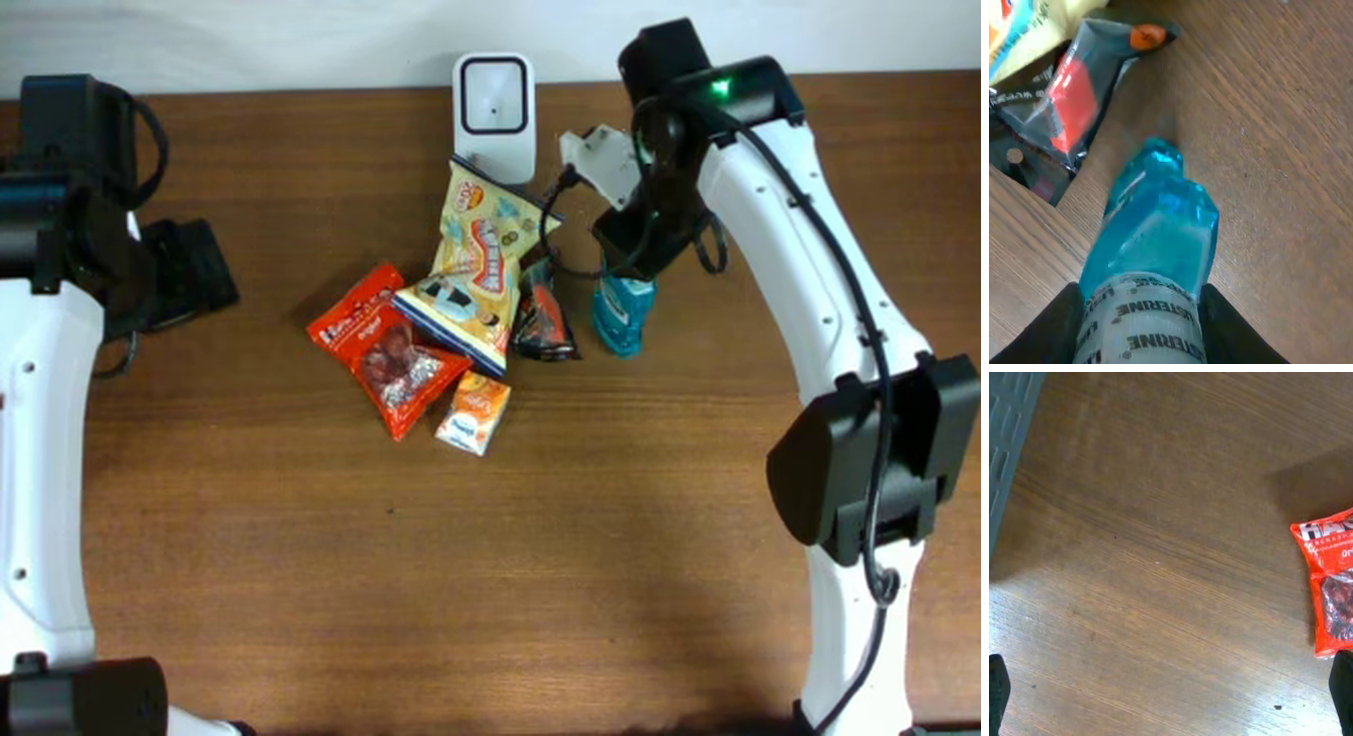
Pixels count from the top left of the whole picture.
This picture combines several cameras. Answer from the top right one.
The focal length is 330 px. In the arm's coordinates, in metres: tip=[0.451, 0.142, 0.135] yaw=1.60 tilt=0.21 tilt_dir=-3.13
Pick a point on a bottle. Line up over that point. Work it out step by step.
Bottle: pixel (1156, 227)
Going straight down, the gripper lands at: (1137, 301)
Offset right in the image: about 0.006 m
Offset up in the image: about 0.014 m
Image right, in the arm's axes = (cos(yaw), sin(yaw)) = (cos(1.60), sin(1.60)) = (-0.029, 1.000)
Image up, in the arm's axes = (-sin(yaw), cos(yaw)) = (-1.000, -0.029)
Move = offset right * image right + offset up * image up = 0.006 * (-0.029, 1.000) + 0.014 * (-1.000, -0.029) = (-0.014, 0.006) m
Target = tip + move = (0.451, 0.142) + (-0.014, 0.006) = (0.437, 0.148) m
Distance to move = sqrt((-0.014)^2 + 0.006^2) = 0.015 m
Lined up already (within 0.02 m)? 0.015 < 0.02, so yes
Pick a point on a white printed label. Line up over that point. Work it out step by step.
White printed label: pixel (1143, 325)
Going straight down, the gripper lands at: (1137, 301)
Offset right in the image: about 0.001 m
Offset up in the image: about 0.006 m (as if seen from straight overhead; perspective puts the point's pixel below the landing spot)
Image right, in the arm's axes = (cos(yaw), sin(yaw)) = (cos(1.60), sin(1.60)) = (-0.029, 1.000)
Image up, in the arm's axes = (-sin(yaw), cos(yaw)) = (-1.000, -0.029)
Move = offset right * image right + offset up * image up = 0.001 * (-0.029, 1.000) + 0.006 * (-1.000, -0.029) = (-0.006, 0.001) m
Target = tip + move = (0.451, 0.142) + (-0.006, 0.001) = (0.445, 0.143) m
Distance to move = sqrt((-0.006)^2 + 0.001^2) = 0.006 m
Lined up already (within 0.02 m)? 0.006 < 0.02, so yes
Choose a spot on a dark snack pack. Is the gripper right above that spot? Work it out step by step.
Dark snack pack: pixel (1070, 101)
Going straight down, the gripper lands at: (1137, 301)
Offset right in the image: about -0.039 m
Offset up in the image: about 0.058 m
Image right, in the arm's axes = (cos(yaw), sin(yaw)) = (cos(1.60), sin(1.60)) = (-0.029, 1.000)
Image up, in the arm's axes = (-sin(yaw), cos(yaw)) = (-1.000, -0.029)
Move = offset right * image right + offset up * image up = -0.039 * (-0.029, 1.000) + 0.058 * (-1.000, -0.029) = (-0.057, -0.041) m
Target = tip + move = (0.451, 0.142) + (-0.057, -0.041) = (0.394, 0.101) m
Distance to move = sqrt((-0.057)^2 + (-0.041)^2) = 0.070 m
Lined up (within 0.02 m)? 0.070 >= 0.02, so no
